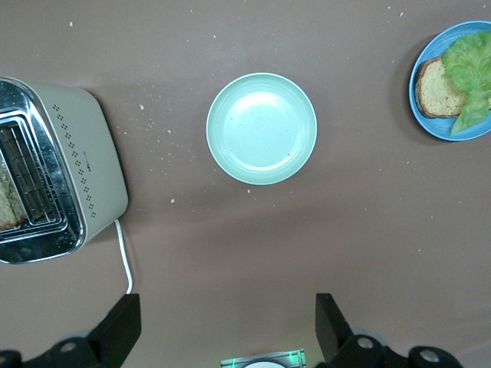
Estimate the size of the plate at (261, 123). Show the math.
Actual span ≈ 19.8 cm
Edges: (261, 73), (261, 184)
Span in pixels = 184 - 73 = 111 px
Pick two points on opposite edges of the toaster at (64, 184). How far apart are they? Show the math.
Actual span ≈ 25.0 cm
Edges: (64, 87), (64, 254)
Span in pixels = 254 - 87 = 167 px
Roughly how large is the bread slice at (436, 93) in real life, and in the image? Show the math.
Actual span ≈ 10.7 cm
Edges: (419, 66), (451, 116)
Span in pixels = √((451 - 419)² + (116 - 66)²) = 59 px
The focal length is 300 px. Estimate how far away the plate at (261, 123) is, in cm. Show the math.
Distance from the camera = focal length · actual span / span in pixels = 300 · 19.8 / 111 = 53.5 cm
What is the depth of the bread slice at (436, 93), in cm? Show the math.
Distance from the camera = focal length · actual span / span in pixels = 300 · 10.7 / 59 = 54.4 cm
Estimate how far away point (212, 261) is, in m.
0.619
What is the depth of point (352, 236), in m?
0.606
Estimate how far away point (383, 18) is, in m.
0.510
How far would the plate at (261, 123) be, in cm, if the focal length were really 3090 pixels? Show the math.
Distance from the camera = focal length · actual span / span in pixels = 3090 · 19.8 / 111 = 551.2 cm
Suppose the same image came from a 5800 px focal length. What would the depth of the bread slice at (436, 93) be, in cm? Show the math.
Distance from the camera = focal length · actual span / span in pixels = 5800 · 10.7 / 59 = 1051.9 cm
